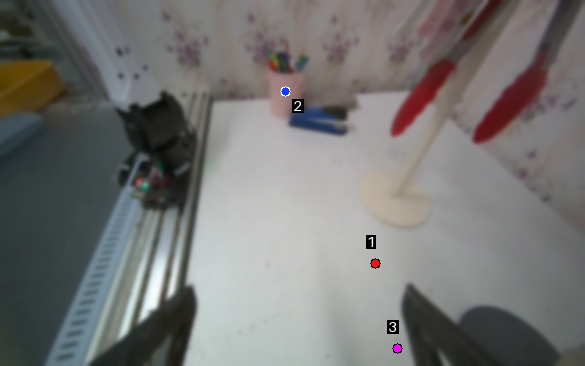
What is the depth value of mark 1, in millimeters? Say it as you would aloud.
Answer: three hundred thirty-two millimetres
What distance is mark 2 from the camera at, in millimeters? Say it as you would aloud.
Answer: five hundred twenty-five millimetres
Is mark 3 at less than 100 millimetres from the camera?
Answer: no
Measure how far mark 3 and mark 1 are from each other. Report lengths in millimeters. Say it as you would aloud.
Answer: one hundred four millimetres
